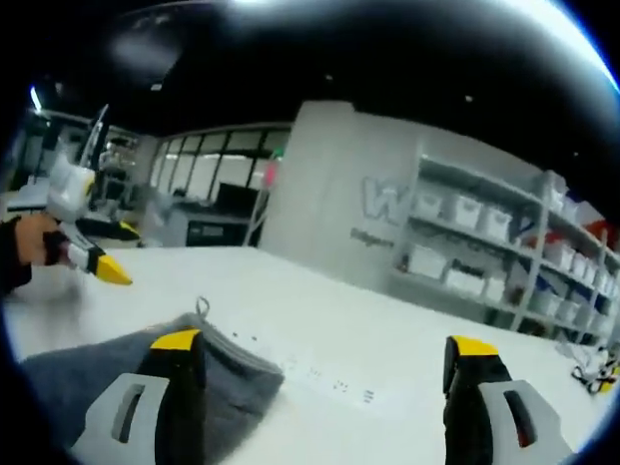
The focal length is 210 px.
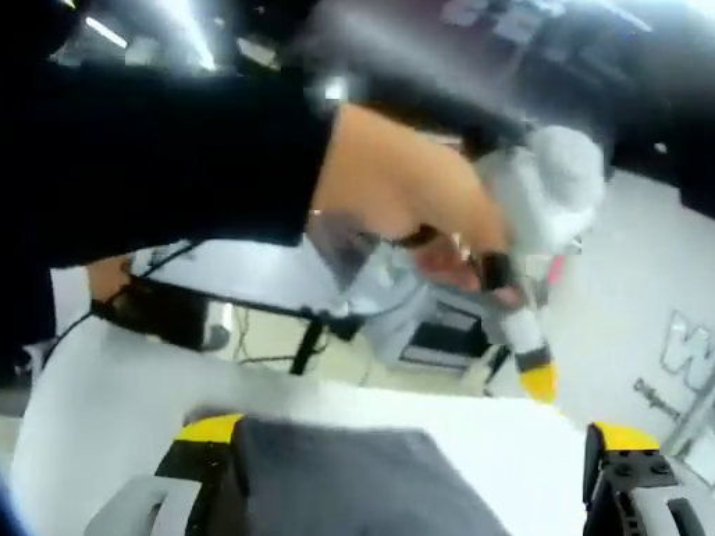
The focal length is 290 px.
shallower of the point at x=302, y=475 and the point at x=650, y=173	the point at x=302, y=475
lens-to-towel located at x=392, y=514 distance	23 cm
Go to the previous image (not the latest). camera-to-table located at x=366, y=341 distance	39 cm
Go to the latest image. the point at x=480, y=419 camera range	49 cm
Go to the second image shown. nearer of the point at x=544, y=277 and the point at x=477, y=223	the point at x=477, y=223
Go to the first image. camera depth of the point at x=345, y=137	253 cm
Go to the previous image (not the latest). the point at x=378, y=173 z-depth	247 cm
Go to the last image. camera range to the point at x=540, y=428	54 cm
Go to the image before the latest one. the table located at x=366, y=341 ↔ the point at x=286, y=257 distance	238 cm
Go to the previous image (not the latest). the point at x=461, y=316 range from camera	192 cm
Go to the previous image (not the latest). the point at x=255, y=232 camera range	279 cm
